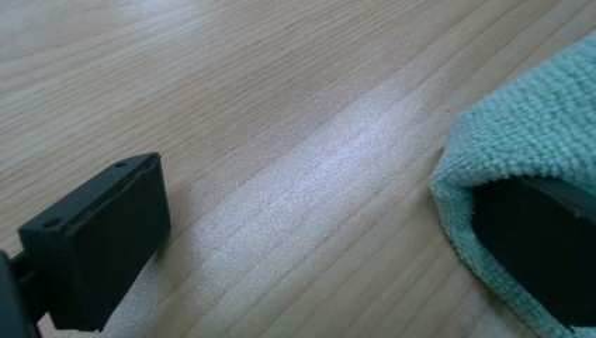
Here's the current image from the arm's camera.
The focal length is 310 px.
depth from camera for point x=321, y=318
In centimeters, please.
Approximately 8.6 centimeters.

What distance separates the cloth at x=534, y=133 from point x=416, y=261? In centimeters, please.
Approximately 4.7 centimeters.

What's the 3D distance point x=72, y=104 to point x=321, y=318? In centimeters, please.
Approximately 11.4 centimeters.

